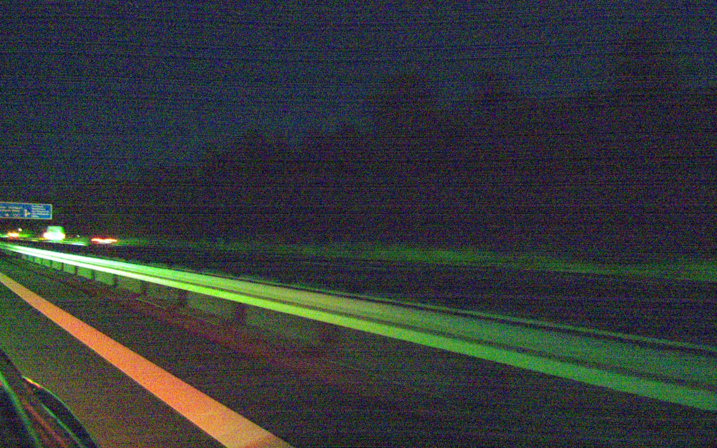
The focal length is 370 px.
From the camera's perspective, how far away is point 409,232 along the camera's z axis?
1234 inches

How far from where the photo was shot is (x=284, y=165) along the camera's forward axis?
1855 inches

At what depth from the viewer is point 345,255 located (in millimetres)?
29438

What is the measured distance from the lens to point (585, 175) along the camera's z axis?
73.6ft

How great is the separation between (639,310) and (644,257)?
1989 centimetres

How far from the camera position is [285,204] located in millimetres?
43808

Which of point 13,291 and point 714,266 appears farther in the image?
point 714,266

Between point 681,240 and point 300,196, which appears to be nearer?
point 681,240

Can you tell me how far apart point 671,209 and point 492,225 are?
9864 mm

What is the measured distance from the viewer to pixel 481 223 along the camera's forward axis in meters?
26.8

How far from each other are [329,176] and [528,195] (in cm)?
2381

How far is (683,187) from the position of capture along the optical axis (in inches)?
755

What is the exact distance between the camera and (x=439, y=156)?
1197 inches

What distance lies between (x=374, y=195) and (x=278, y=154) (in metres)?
21.8

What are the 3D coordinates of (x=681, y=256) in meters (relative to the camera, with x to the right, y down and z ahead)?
(16.42, 1.64, 18.63)

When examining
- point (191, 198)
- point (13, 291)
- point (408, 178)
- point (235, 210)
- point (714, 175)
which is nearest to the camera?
point (13, 291)

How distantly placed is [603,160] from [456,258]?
10.5 metres

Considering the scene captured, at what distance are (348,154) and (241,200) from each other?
15.9 meters

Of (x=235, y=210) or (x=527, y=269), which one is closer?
(x=527, y=269)

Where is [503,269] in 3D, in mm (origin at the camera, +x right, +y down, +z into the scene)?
(8375, 2519, 20662)

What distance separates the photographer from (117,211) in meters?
77.1

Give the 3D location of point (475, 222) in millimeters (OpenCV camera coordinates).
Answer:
(8840, 9, 26772)

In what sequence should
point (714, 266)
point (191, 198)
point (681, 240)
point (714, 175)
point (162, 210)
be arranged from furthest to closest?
point (162, 210)
point (191, 198)
point (681, 240)
point (714, 175)
point (714, 266)
